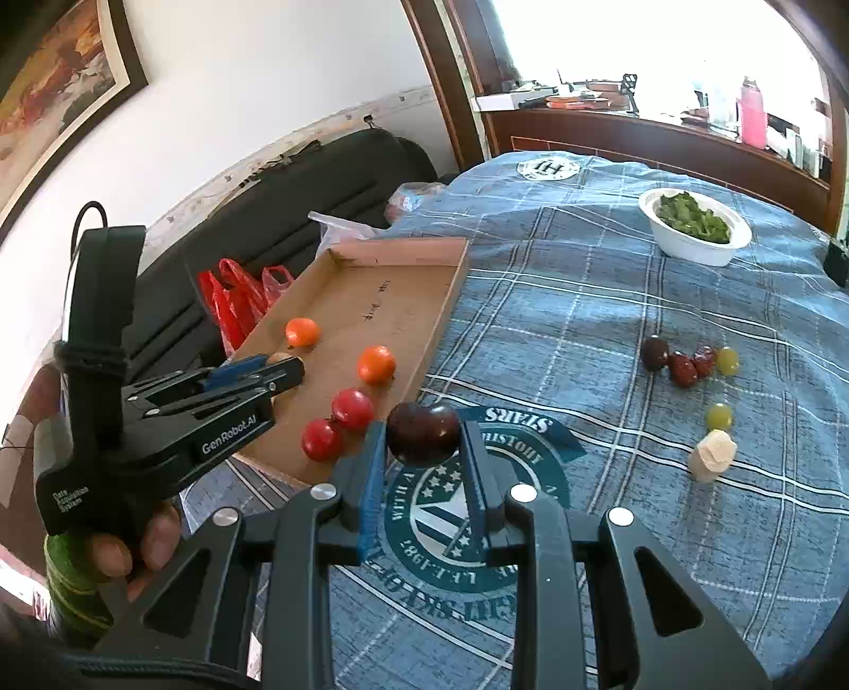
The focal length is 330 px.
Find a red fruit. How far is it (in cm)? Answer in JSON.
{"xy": [352, 408], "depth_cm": 23.9}
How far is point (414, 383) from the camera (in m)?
0.245
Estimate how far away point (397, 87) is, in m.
1.189
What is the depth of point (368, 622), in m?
0.145
